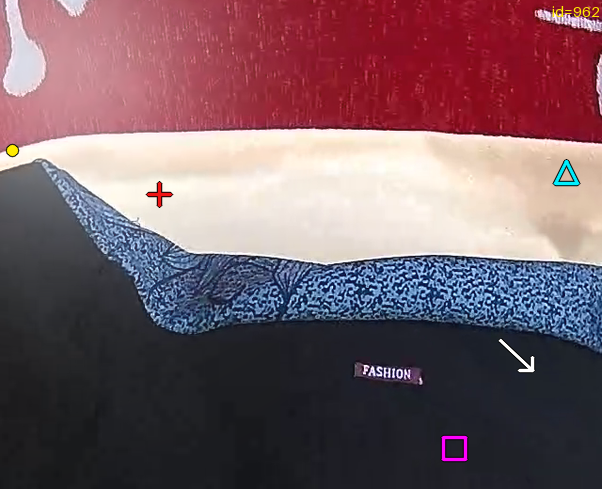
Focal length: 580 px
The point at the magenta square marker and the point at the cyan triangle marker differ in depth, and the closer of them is the point at the magenta square marker.
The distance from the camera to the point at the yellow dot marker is 30 centimetres.
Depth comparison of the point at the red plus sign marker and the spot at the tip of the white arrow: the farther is the point at the red plus sign marker.
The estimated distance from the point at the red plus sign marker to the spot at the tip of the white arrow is 20 centimetres.
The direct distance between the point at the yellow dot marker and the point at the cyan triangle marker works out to 29 centimetres.
